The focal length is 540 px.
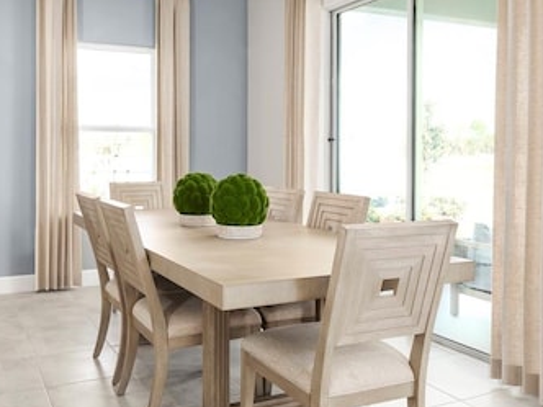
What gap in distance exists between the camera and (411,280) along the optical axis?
5.93 ft

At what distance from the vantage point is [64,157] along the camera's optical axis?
14.6ft

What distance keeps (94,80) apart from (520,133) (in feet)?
11.2

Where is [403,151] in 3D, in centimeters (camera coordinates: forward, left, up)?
(387, -88, 37)

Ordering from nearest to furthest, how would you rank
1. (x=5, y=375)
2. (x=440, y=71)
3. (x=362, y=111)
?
(x=5, y=375) < (x=440, y=71) < (x=362, y=111)

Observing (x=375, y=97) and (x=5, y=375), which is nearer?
(x=5, y=375)

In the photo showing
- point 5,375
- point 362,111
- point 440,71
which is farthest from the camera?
point 362,111

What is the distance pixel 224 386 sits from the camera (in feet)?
7.55

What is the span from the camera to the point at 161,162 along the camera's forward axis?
16.2 ft

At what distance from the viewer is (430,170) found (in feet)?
12.1

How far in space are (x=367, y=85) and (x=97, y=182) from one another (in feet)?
8.07

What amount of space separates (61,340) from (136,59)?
2685mm

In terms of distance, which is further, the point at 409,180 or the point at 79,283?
the point at 79,283

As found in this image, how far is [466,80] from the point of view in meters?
3.40

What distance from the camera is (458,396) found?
2871 millimetres

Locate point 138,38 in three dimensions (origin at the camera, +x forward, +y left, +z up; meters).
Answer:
(4.75, 1.22, 1.51)

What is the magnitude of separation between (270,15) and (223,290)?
3.93m

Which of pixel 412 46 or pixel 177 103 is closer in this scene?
pixel 412 46

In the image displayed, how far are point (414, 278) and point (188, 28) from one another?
386cm

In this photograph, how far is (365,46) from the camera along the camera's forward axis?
4.23 m

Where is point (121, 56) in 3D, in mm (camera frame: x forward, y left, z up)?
(4774, 1374, 1353)

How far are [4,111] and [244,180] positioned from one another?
2.79 m

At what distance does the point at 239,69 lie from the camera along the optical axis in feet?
17.6
